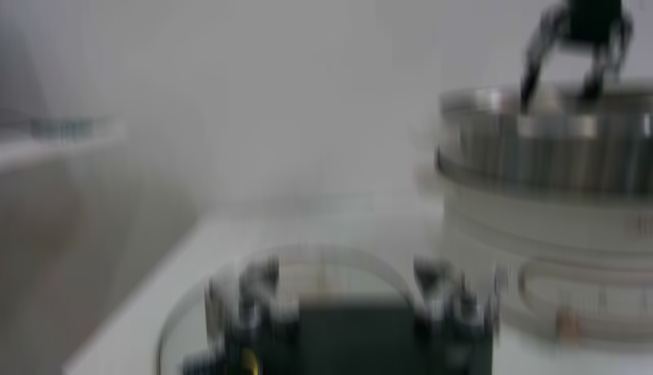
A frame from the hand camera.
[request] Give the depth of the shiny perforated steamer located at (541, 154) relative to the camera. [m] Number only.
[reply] 0.279
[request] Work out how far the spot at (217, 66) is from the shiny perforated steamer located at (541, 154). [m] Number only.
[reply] 0.583
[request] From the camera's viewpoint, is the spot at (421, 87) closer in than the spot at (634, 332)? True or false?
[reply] false
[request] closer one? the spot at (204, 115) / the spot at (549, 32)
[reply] spot at (549, 32)
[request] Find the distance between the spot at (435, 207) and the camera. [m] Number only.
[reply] 0.669
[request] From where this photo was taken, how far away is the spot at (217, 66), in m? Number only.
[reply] 0.651
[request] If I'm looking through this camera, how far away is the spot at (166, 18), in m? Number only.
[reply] 0.628
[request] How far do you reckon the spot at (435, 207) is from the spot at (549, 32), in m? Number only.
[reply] 0.358
